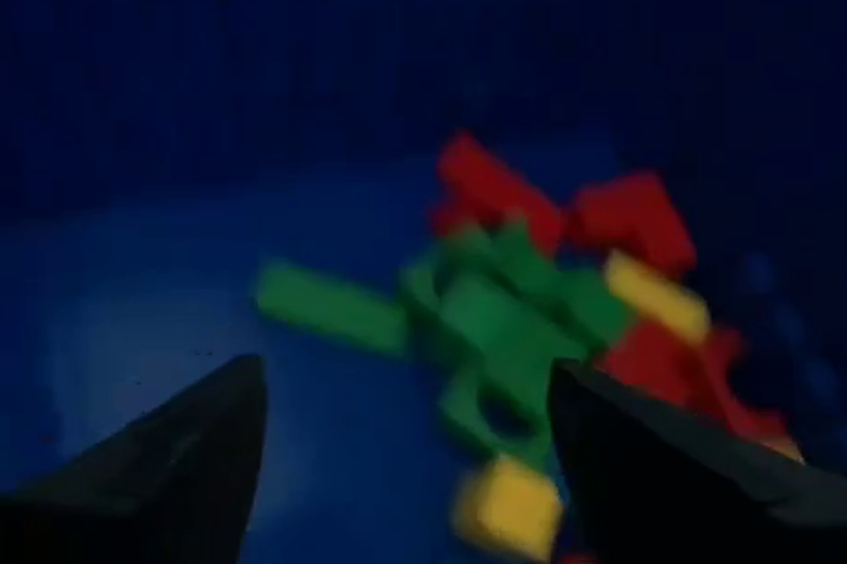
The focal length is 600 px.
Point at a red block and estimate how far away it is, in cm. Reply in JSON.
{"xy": [624, 216], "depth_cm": 38.0}
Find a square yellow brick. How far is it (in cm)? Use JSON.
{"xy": [644, 290], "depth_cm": 36.0}
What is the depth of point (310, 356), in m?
0.350
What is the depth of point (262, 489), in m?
0.319
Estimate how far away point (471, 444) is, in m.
0.324
